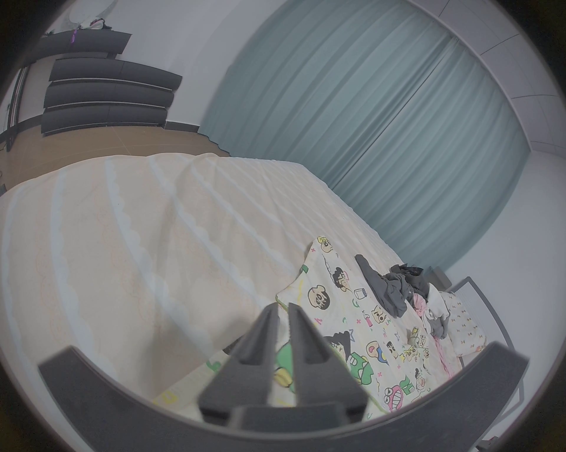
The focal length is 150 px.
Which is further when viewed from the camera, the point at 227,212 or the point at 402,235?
the point at 402,235

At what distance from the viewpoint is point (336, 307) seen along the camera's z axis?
8.02 inches

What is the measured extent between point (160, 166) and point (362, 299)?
46.3 cm

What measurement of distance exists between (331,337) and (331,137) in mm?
1430

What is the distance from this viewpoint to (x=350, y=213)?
913 millimetres

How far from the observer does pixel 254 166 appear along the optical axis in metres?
0.477

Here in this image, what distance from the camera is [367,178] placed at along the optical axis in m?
1.212

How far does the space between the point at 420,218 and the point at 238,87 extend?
226.9cm

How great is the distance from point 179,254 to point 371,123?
5.032 ft

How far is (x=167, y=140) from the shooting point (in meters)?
1.064

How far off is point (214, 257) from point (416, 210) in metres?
1.690

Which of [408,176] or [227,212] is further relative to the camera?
[408,176]

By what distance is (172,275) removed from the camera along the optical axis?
0.120 metres

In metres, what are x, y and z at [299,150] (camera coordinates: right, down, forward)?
(0.160, -0.700, 1.323)

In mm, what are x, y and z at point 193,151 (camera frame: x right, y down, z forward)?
(-806, -676, 1191)

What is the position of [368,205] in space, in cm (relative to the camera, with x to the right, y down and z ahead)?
(79.5, -18.4, 129.5)

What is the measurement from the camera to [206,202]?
0.222m

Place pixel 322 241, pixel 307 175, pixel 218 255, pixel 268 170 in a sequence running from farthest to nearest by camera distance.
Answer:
1. pixel 307 175
2. pixel 268 170
3. pixel 322 241
4. pixel 218 255

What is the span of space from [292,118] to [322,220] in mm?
1230

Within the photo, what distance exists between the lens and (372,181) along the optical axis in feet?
3.955

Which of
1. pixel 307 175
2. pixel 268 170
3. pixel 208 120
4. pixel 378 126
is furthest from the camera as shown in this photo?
pixel 208 120

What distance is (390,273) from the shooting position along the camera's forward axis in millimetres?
421

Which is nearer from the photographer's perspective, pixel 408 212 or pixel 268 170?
pixel 268 170
